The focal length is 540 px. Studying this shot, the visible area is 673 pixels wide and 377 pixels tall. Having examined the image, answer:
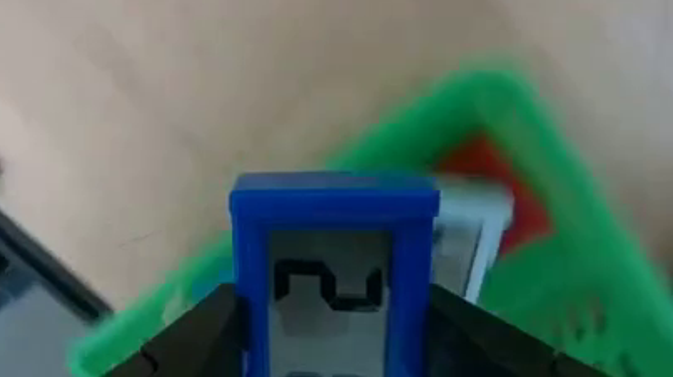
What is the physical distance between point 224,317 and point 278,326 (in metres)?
0.014

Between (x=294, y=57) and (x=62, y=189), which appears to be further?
(x=62, y=189)

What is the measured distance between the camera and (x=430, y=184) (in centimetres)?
9.2

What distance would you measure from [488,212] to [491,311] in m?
0.074

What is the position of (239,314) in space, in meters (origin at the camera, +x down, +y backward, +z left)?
(0.022, -0.093, 0.017)

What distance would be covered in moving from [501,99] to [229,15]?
90 millimetres

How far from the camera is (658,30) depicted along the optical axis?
15.5cm

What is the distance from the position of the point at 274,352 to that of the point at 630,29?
129 mm

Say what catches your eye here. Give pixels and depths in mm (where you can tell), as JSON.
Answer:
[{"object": "blue clock", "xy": [334, 326], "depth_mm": 97}, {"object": "green tray", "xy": [575, 227]}]

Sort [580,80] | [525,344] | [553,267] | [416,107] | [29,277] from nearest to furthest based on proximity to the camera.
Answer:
[525,344], [416,107], [580,80], [553,267], [29,277]

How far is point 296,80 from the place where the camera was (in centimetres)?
17.1

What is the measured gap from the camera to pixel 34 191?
0.202 m

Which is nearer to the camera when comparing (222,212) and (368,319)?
(368,319)

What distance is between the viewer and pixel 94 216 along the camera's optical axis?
20.5 cm

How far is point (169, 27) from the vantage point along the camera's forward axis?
16.7cm

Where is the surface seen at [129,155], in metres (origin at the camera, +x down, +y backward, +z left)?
(-0.012, -0.190, 0.076)

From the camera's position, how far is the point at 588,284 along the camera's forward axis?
187 mm

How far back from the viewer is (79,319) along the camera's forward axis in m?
0.232
